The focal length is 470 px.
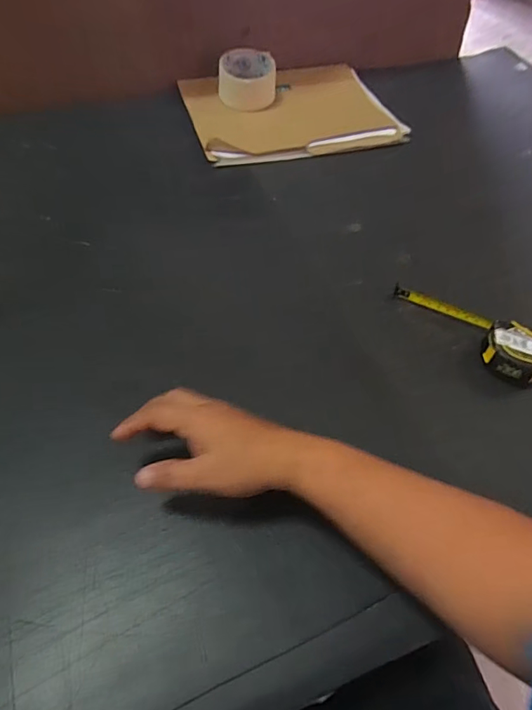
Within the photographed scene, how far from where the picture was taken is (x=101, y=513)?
374mm

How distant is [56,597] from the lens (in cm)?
33.1

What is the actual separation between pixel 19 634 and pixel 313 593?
20.1 centimetres

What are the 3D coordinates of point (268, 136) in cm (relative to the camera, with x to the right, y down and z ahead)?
(0.3, -31.9, 68.4)

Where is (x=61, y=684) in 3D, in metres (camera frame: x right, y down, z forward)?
(-0.131, 0.211, 0.300)

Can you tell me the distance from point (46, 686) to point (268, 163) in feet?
2.026

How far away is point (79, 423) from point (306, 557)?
228mm

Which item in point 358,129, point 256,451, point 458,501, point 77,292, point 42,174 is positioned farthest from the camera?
point 358,129

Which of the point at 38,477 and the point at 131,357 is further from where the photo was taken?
the point at 131,357

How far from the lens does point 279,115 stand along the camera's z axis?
72.2cm

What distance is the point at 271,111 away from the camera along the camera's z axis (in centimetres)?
72.9

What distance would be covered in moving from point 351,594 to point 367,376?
198mm

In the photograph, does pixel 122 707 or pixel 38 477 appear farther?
pixel 38 477

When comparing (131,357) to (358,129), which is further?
(358,129)

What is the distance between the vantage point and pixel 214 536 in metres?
0.357

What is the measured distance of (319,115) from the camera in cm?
71.6

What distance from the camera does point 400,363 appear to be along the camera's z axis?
461 millimetres

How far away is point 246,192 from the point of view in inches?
24.44

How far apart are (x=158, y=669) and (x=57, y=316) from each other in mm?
333

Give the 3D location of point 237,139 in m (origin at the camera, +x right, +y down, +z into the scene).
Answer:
(-0.042, -0.311, 0.677)

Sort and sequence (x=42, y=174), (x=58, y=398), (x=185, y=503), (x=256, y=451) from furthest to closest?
1. (x=42, y=174)
2. (x=58, y=398)
3. (x=185, y=503)
4. (x=256, y=451)

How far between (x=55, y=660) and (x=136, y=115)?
656 mm

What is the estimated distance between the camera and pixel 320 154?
2.215 ft
